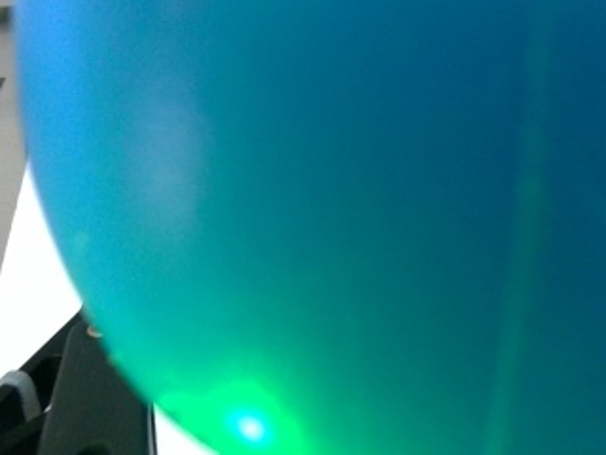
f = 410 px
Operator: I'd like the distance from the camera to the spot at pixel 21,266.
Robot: 25.3 cm
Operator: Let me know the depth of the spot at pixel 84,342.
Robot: 7.3 cm
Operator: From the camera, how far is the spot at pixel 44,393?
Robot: 7.3 cm
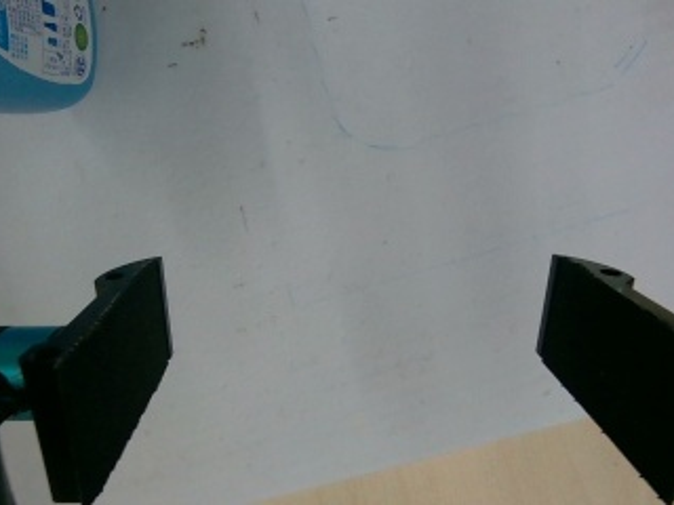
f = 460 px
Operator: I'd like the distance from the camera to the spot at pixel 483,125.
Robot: 26.0 cm
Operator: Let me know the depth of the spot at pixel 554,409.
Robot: 29.7 cm
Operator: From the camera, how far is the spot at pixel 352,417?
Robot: 28.6 cm
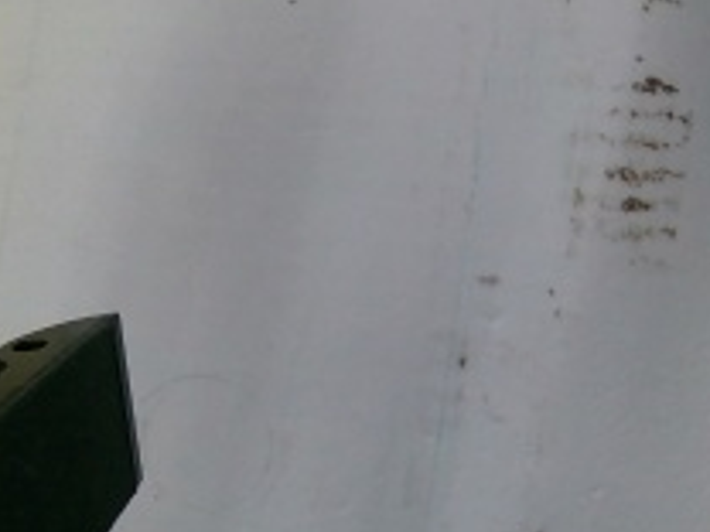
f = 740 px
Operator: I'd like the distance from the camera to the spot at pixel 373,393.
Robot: 27.4 cm
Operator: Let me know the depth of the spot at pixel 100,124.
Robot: 30.2 cm
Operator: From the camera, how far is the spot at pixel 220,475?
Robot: 27.9 cm
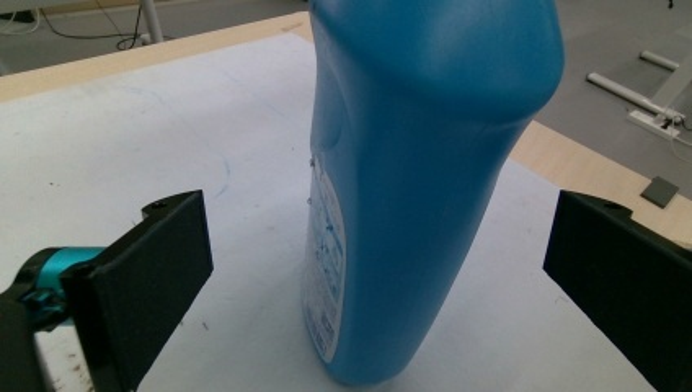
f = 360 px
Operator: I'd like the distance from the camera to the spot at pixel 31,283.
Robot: 6.8 cm
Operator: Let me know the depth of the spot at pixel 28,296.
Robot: 6.5 cm
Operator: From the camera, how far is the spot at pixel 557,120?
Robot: 174.7 cm
